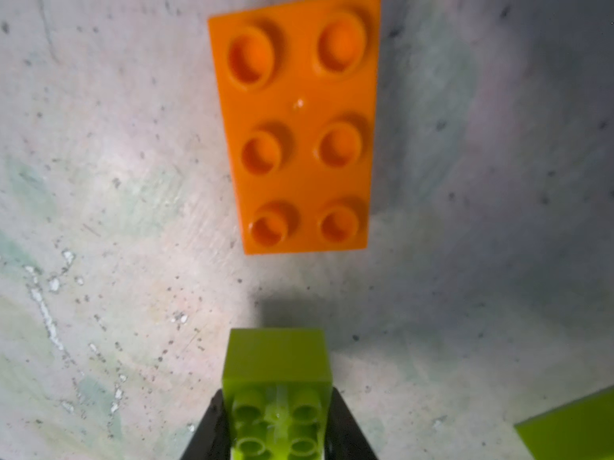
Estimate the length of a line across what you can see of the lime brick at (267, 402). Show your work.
Actual span ≈ 3.1 cm
Edge pixels: (224, 402), (329, 402)
Apparent span = 329 - 224 = 105 px
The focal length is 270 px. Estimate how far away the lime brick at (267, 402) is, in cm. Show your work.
Depth = focal length * actual span / apparent span = 270 * 3.1 / 105 = 8.0 cm
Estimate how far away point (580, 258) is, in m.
0.082
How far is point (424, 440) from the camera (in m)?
0.125
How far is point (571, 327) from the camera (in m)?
0.092
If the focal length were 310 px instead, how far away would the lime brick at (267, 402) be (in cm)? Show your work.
Depth = focal length * actual span / apparent span = 310 * 3.1 / 105 = 9.2 cm
